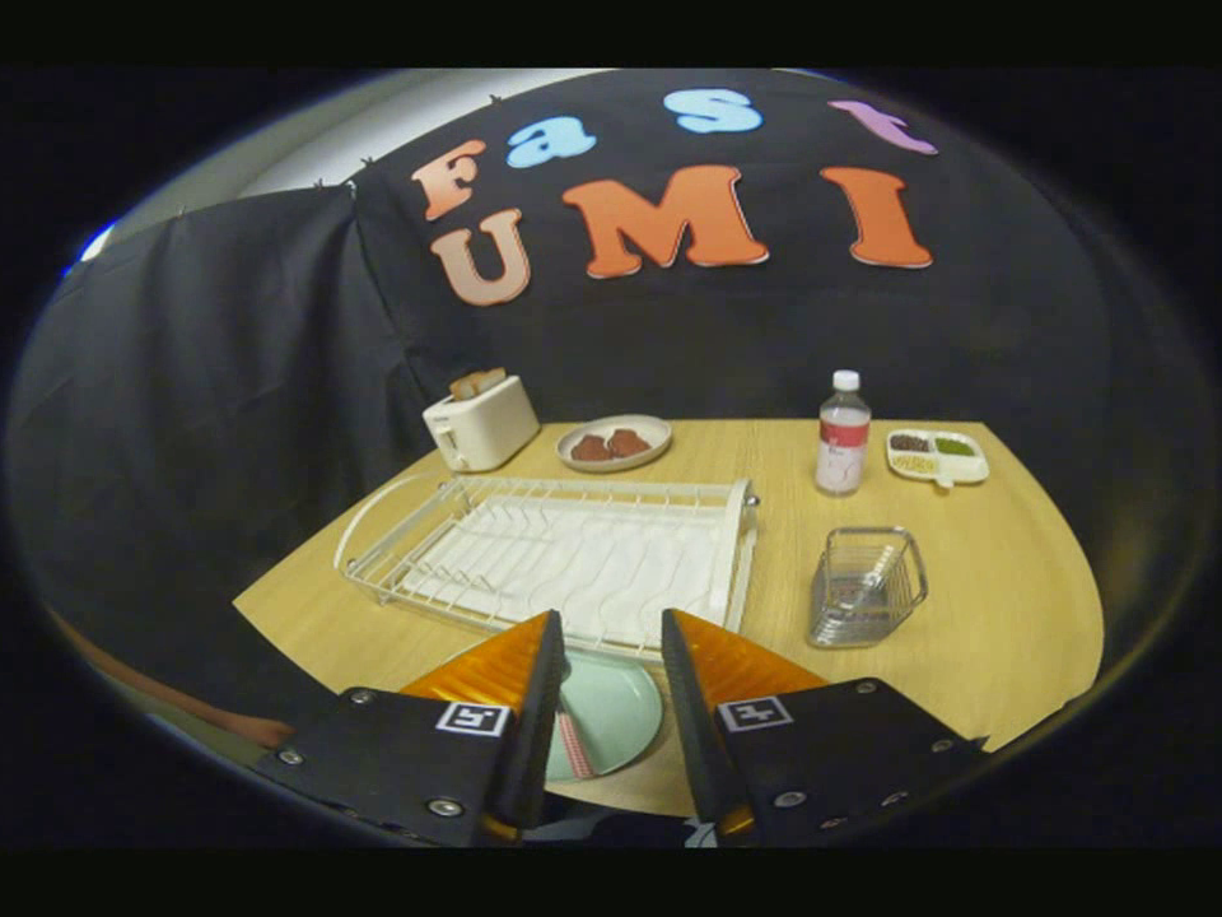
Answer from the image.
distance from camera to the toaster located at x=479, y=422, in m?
Roughly 0.637 metres.
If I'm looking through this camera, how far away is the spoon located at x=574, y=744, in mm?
The spoon located at x=574, y=744 sits about 228 millimetres away.
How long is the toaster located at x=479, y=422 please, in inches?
It comes to about 7.9 inches.
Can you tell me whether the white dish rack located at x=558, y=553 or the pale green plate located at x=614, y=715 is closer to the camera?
Closer: the pale green plate
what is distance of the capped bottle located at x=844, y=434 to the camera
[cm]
36.5 centimetres.
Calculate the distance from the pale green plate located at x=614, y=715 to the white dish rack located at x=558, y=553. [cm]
23.1 centimetres or so.
